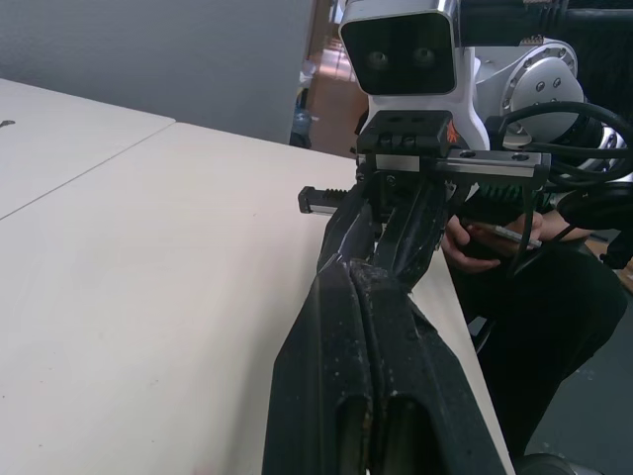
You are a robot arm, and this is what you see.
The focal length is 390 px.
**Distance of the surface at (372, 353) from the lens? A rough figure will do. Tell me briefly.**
Estimated at 6 centimeters.

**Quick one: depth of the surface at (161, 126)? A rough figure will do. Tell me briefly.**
About 55 centimeters.

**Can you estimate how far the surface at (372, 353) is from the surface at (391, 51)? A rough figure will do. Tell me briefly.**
About 12 centimeters apart.

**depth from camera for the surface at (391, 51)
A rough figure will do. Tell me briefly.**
Looks like 14 centimeters.

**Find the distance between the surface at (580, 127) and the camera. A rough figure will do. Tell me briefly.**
Roughly 25 centimeters.

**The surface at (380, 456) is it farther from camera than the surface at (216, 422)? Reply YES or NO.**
NO.

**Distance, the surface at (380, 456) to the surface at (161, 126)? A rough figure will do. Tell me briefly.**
57 centimeters or so.

